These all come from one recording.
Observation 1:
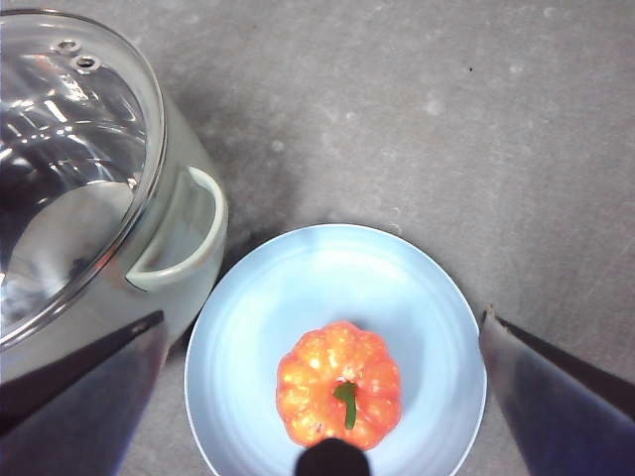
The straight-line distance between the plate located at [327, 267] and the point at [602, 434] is 27.2 cm.
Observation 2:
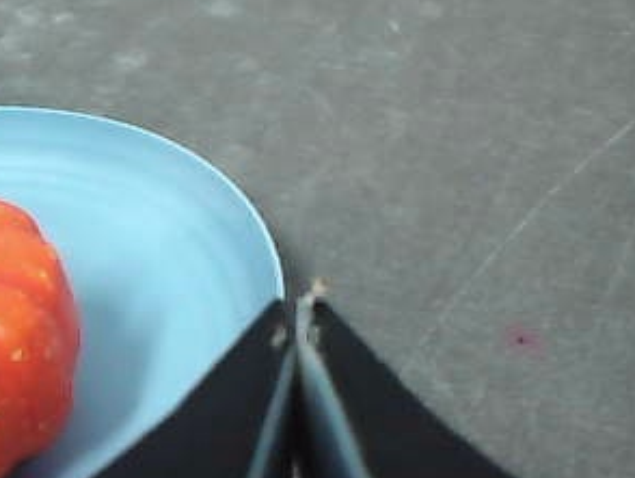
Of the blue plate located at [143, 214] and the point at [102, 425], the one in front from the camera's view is the point at [102, 425].
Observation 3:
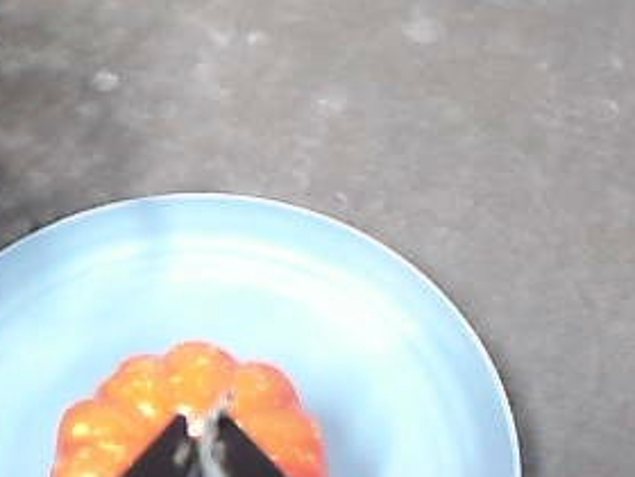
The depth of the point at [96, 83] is 44.9 cm.
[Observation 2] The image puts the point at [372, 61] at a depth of 42.7 cm.
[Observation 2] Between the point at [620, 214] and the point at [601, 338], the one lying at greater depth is the point at [620, 214].
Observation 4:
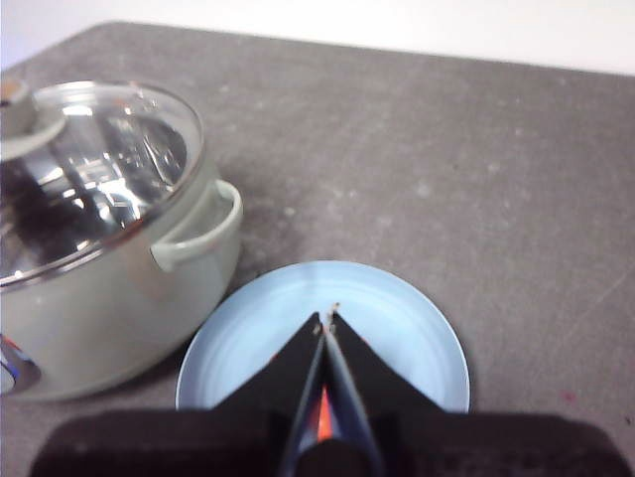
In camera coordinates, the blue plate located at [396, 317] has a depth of 36.3 cm.
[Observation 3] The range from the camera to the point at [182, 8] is 48.5 cm.
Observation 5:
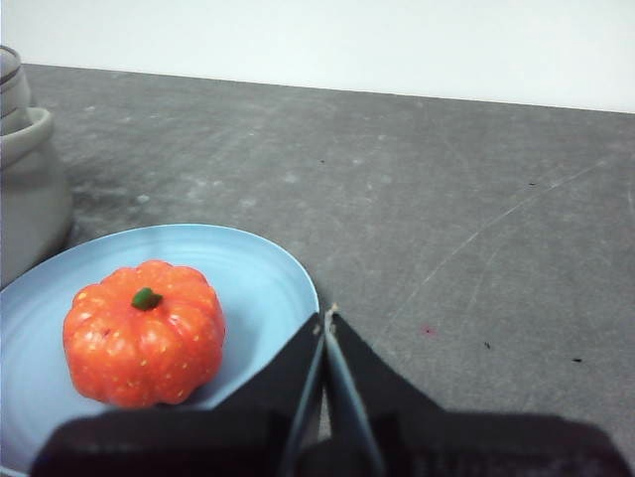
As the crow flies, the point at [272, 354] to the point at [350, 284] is 8.7 cm.
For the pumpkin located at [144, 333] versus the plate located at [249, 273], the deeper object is the plate.
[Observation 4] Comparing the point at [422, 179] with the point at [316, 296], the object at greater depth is the point at [422, 179].
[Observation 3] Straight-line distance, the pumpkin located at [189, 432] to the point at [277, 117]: 32.7 cm.
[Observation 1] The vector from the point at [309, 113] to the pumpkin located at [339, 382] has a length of 25.5 cm.
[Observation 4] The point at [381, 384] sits 8.8 cm from the camera.
